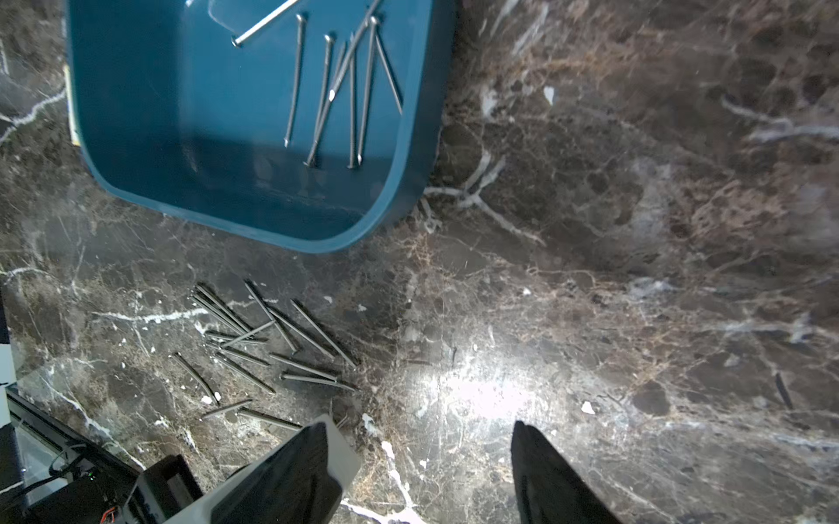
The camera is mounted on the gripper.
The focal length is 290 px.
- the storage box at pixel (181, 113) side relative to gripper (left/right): Left.
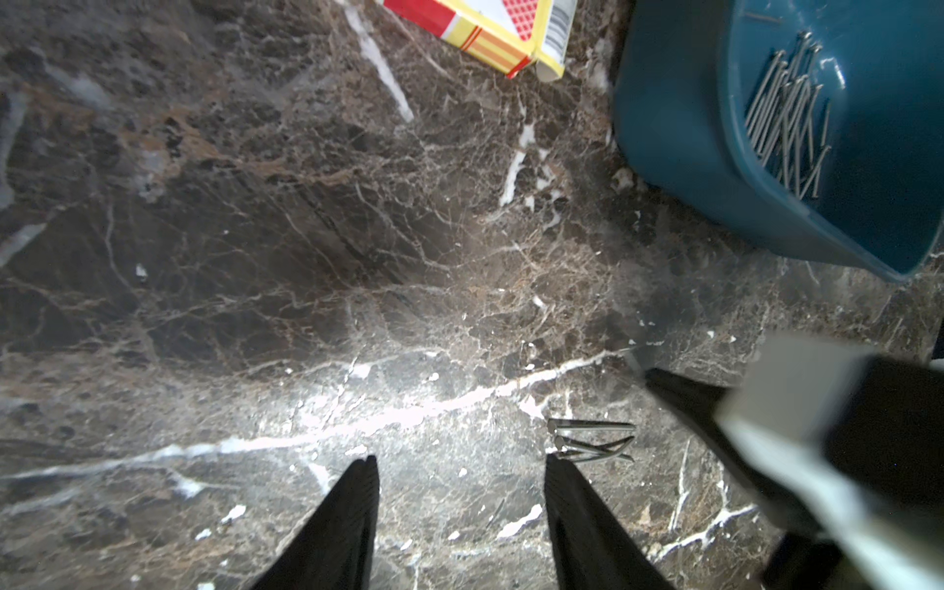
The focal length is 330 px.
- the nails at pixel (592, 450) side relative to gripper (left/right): Right.
